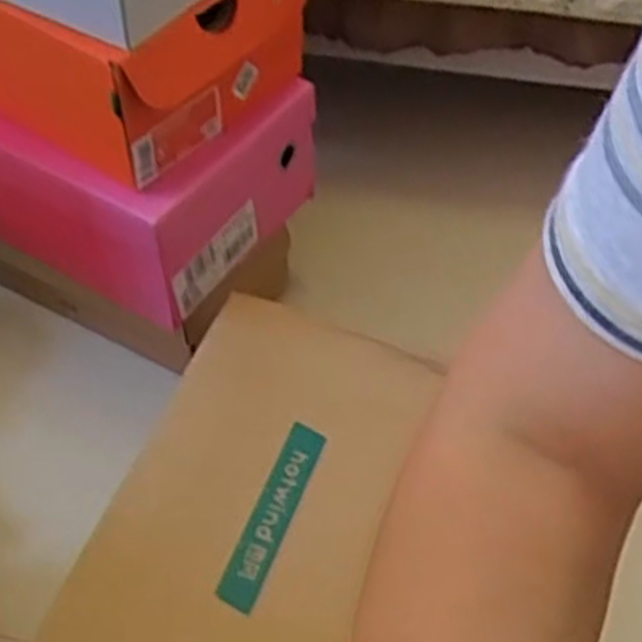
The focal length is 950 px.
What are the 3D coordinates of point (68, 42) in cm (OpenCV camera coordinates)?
(-15.9, -17.5, 59.5)

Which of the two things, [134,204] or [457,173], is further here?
[457,173]

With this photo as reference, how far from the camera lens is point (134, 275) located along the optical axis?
2.209ft

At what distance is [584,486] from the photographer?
0.979 ft

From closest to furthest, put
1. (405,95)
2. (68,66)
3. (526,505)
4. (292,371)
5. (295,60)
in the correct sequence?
1. (526,505)
2. (68,66)
3. (292,371)
4. (295,60)
5. (405,95)

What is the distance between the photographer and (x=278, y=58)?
2.348ft

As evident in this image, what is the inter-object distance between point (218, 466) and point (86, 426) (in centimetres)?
21.6

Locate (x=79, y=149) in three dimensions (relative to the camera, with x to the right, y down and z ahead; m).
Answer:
(-0.170, -0.121, 0.665)

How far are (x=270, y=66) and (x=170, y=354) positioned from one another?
0.838 ft

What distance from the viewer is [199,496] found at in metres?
0.630

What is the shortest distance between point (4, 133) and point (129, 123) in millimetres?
136

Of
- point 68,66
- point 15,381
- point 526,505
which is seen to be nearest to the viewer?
point 526,505

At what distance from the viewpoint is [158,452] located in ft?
2.070

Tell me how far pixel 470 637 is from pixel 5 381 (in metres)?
0.630

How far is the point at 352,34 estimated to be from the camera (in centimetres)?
85.9

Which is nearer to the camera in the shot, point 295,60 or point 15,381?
point 295,60

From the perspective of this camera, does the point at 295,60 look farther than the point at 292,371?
Yes

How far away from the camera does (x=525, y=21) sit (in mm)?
826

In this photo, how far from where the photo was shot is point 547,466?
0.294 metres

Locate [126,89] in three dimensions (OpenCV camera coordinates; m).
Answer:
(-0.123, -0.146, 0.596)

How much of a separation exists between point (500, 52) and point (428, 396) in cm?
36.2

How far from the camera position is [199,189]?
2.270 ft

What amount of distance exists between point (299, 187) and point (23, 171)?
229 mm
